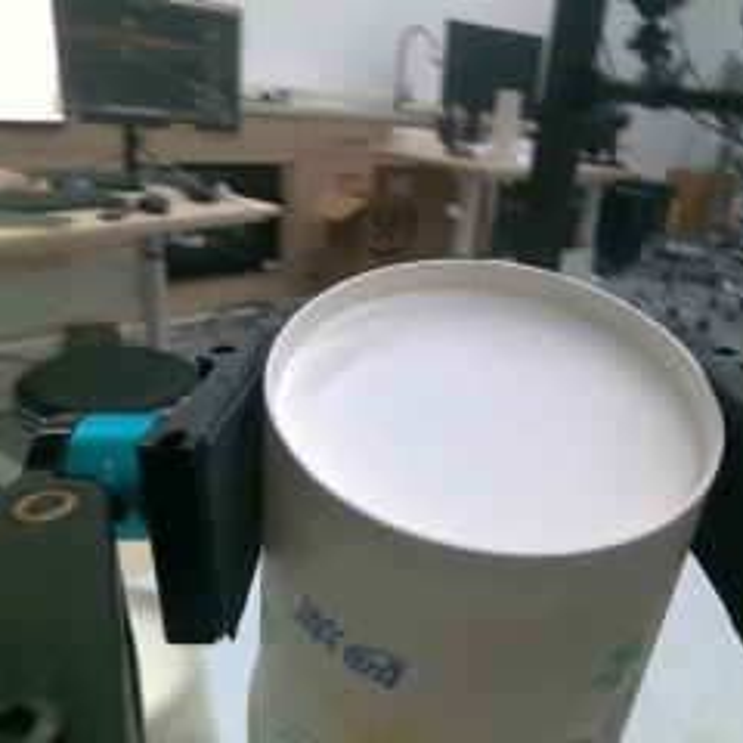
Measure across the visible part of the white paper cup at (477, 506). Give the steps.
True span ≈ 5.0 cm
Edge pixels: (265, 496), (698, 517)
Span in the image = √((698 - 265)² + (517 - 496)²) = 434 px
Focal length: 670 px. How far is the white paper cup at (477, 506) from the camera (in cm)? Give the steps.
Depth = focal length · true span / span in the image = 670 · 5.0 / 434 = 7.7 cm
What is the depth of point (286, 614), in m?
0.08
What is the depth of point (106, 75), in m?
1.61
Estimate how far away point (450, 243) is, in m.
2.83
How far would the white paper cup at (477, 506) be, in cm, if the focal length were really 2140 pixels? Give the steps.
Depth = focal length · true span / span in the image = 2140 · 5.0 / 434 = 24.7 cm
